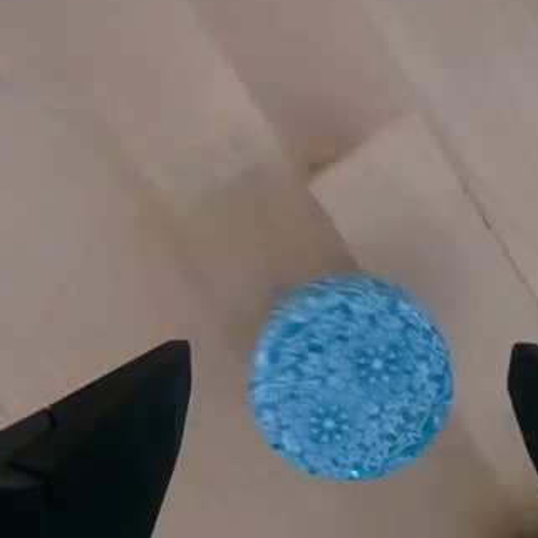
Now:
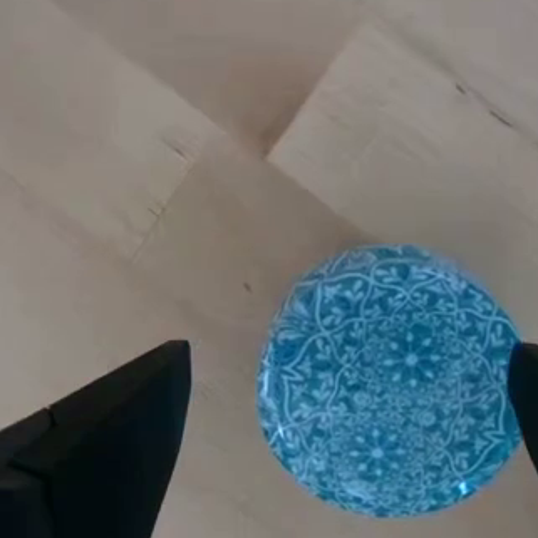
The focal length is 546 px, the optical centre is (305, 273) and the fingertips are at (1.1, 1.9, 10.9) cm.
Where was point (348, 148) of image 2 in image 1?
[372, 200]
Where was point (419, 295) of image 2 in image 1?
[398, 321]
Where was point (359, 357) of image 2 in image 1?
[341, 350]
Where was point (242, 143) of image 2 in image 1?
[294, 166]
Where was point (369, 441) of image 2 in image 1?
[327, 413]
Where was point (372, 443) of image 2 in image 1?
[329, 415]
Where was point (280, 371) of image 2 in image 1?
[281, 342]
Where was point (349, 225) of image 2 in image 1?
[350, 254]
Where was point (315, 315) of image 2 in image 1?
[322, 311]
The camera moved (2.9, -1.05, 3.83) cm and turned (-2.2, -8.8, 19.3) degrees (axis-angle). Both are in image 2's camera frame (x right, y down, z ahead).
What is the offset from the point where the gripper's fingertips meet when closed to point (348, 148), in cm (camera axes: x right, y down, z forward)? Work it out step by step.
Same point in image 1: (372, 200)
Lens distortion: small
With the camera's turn undone = (372, 200) rotated by (2.2, 8.8, -19.3) degrees = (426, 144)
Shift in x = 426 - 348 = 78 px
Pixels from centre = 426 - 305 = 121 px
Depth = (focal length * move right - pixels from centre * move ahead) / shift = (546 * 2.9 - 121 * 3.83) / 78 = (1583.4 - 463.43) / 78 = 1119.97 / 78 = 14.4 cm
Right of the camera = (x - centre x) * depth / focal length = (348 - 305) * 14.4 / 546 = 1.1 cm
Down from the camera = (y - centre y) * depth / focal length = (148 - 273) * 14.4 / 546 = -3.3 cm
From the fingertips = (right, down, depth) - fingertips = (1.1, -3.3, 14.4) - (1.1, 1.9, 10.9) = (0.0, -5.2, 3.5) cm
Between the fingers? no
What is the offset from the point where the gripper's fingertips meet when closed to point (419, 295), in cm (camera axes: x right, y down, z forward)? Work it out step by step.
Same point in image 1: (398, 321)
Lens distortion: small
With the camera's turn undone = (398, 321) rotated by (2.2, 8.8, -19.3) degrees = (493, 253)
Shift in x = 493 - 419 = 74 px
Pixels from centre = 493 - 305 = 188 px
Depth = (focal length * move right - pixels from centre * move ahead) / shift = (546 * 2.9 - 188 * 3.83) / 74 = (1583.4 - 720.04) / 74 = 863.36 / 74 = 11.7 cm
Right of the camera = (x - centre x) * depth / focal length = (419 - 305) * 11.7 / 546 = 2.4 cm
Down from the camera = (y - centre y) * depth / focal length = (295 - 273) * 11.7 / 546 = 0.5 cm
From the fingertips = (right, down, depth) - fingertips = (2.4, 0.5, 11.7) - (1.1, 1.9, 10.9) = (1.3, -1.4, 0.8) cm
Between the fingers? maybe
